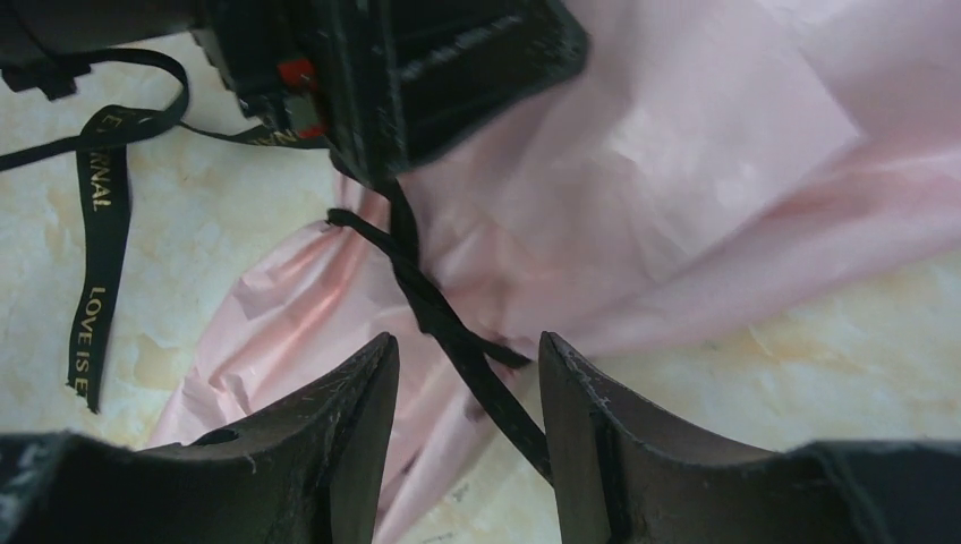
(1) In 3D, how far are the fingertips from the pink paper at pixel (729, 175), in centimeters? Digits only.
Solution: 8.8
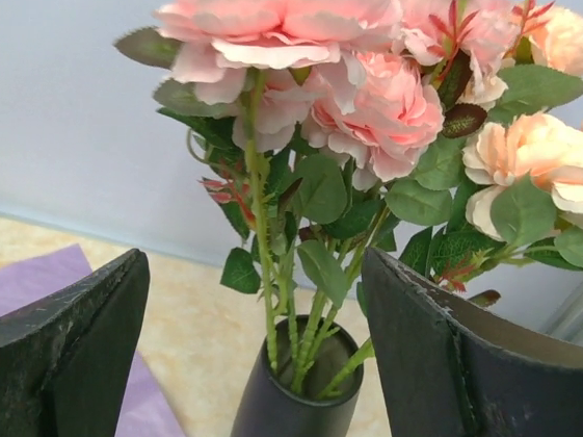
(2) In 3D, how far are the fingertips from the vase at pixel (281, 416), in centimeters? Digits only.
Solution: 19.5
